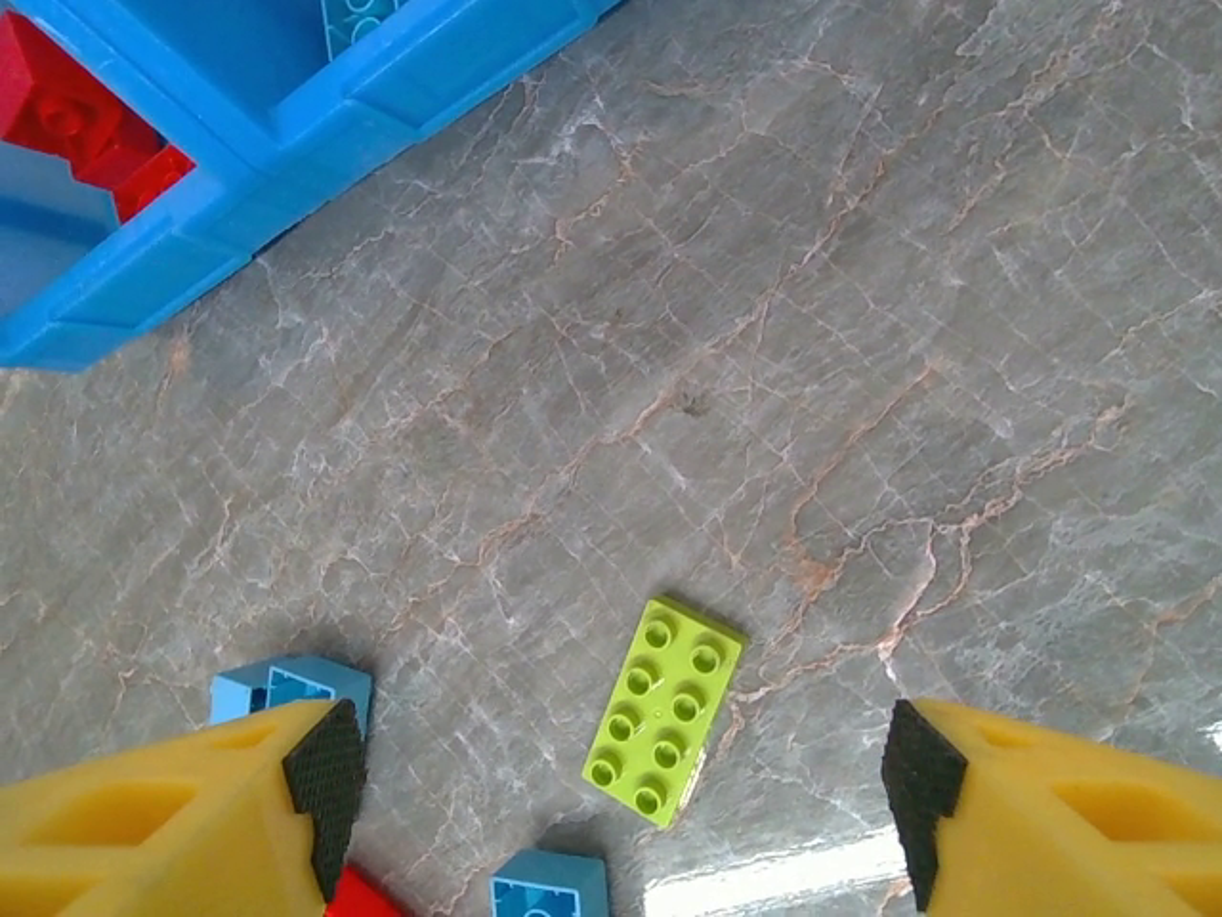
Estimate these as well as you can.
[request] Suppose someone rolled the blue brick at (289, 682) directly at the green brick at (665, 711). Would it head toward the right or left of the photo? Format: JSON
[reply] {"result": "right"}
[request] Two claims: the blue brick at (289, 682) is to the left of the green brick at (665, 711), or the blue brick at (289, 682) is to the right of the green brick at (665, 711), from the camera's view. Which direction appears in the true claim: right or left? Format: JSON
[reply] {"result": "left"}
